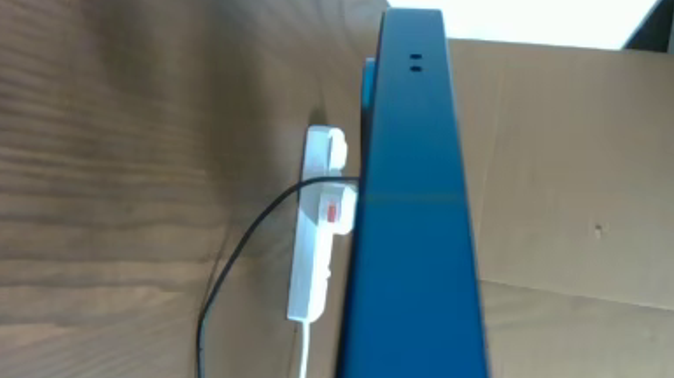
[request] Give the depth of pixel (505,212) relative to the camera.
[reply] The depth is 0.919 meters.
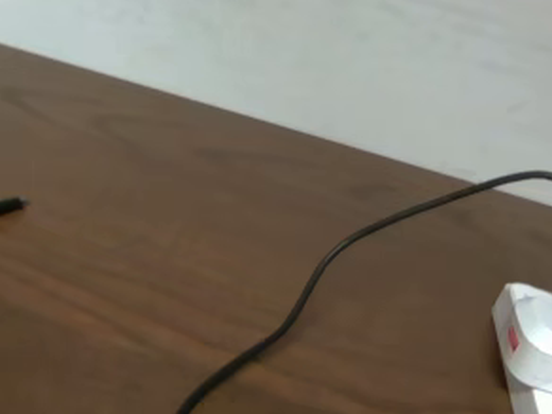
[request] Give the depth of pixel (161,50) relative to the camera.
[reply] The depth is 0.610 meters.
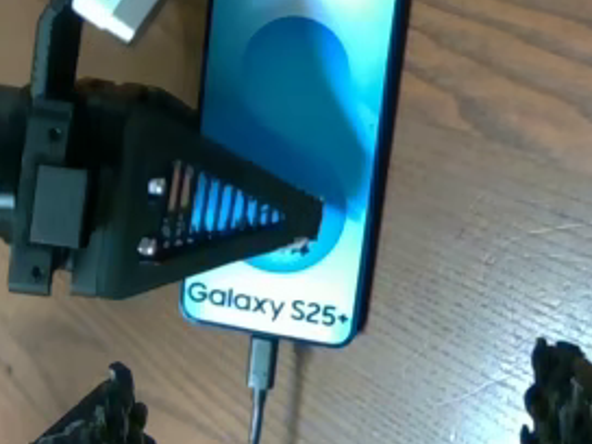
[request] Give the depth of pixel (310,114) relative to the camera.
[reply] The depth is 0.277 meters.
